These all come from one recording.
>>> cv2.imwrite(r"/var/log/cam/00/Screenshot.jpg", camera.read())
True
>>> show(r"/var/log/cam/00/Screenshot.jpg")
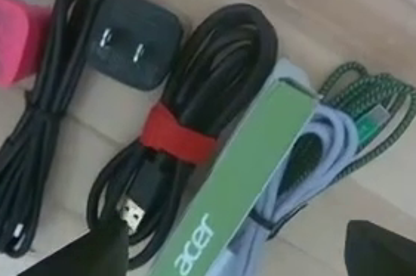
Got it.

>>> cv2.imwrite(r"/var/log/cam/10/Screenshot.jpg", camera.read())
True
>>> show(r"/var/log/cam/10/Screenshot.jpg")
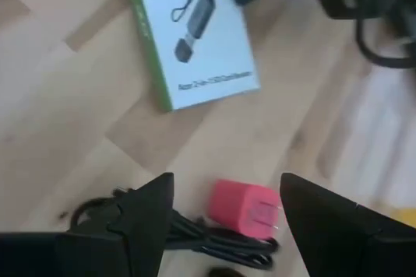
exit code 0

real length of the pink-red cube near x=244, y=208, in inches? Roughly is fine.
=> 2
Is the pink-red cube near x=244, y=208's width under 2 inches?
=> Yes.
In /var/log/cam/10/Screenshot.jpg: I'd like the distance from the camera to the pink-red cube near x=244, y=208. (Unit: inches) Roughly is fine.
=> 6
